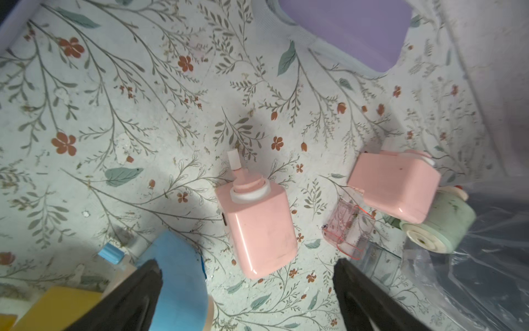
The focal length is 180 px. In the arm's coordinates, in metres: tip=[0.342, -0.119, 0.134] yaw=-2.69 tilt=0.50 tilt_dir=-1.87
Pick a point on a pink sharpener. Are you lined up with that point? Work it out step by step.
Pink sharpener: pixel (257, 226)
Where the gripper would land: (229, 227)
Offset right in the image: about 0.021 m
Offset up in the image: about 0.000 m
Image right, in the arm's axes = (cos(yaw), sin(yaw)) = (cos(-2.69), sin(-2.69)) = (-0.900, -0.436)
Image up, in the arm's axes = (-sin(yaw), cos(yaw)) = (0.436, -0.900)
Move = offset right * image right + offset up * image up = 0.021 * (-0.900, -0.436) + 0.000 * (0.436, -0.900) = (-0.019, -0.009) m
Goal = tip + move = (0.342, -0.119) + (-0.019, -0.009) = (0.323, -0.128) m
Distance to move = sqrt((-0.019)^2 + (-0.009)^2) = 0.021 m
Lined up (within 0.02 m)? 0.021 >= 0.02, so no
